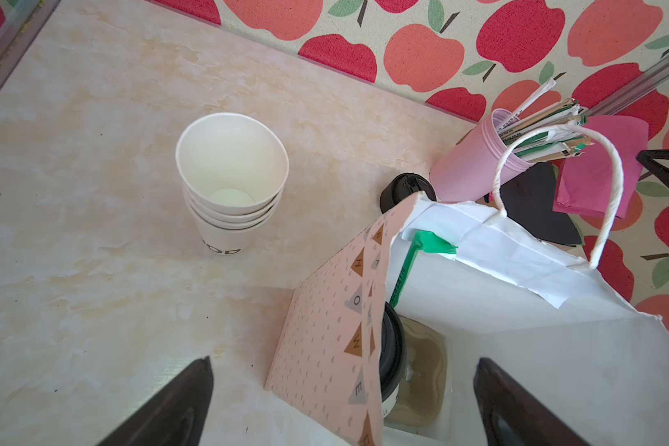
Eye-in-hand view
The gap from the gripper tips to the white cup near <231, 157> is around twenty-four centimetres.
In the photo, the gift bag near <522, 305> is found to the right of the gripper.
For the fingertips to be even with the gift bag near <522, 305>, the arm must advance twelve centimetres.
